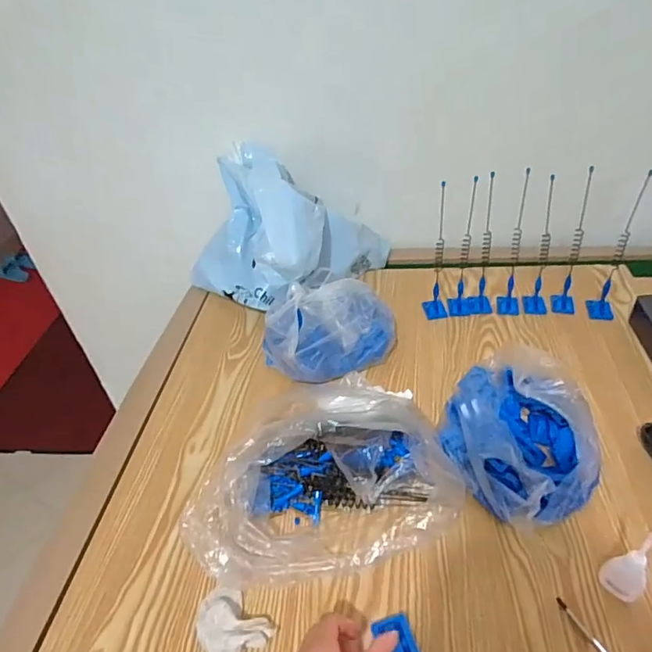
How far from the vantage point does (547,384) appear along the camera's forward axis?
0.54m

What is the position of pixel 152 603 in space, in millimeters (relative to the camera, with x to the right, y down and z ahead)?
(-178, 286, 493)

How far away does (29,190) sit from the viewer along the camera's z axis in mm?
1088

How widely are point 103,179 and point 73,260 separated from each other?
218mm

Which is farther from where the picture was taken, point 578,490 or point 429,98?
point 429,98

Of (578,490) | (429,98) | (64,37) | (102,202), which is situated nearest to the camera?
(578,490)

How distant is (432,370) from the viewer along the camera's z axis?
0.71 metres

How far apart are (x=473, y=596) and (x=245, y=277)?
0.60m

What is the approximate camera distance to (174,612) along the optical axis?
0.48m

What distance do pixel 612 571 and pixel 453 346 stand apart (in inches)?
14.05

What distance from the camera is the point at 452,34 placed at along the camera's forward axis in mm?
1269

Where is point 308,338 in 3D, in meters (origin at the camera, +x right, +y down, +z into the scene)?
(-0.024, 0.018, 0.664)

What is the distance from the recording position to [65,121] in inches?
42.20

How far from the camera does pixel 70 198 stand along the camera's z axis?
1.14 meters

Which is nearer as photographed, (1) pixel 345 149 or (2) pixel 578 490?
(2) pixel 578 490

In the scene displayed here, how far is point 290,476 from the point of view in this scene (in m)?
0.58

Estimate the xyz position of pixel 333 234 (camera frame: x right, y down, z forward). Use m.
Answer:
(0.013, -0.159, 0.828)

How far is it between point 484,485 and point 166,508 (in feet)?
1.22

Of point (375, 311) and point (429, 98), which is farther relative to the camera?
point (429, 98)

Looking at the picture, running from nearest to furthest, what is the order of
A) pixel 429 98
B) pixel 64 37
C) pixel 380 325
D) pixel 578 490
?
pixel 578 490
pixel 380 325
pixel 64 37
pixel 429 98

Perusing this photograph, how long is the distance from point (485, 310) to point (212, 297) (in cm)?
49.0

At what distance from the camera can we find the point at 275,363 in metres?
0.72

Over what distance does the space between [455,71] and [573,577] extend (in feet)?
4.17
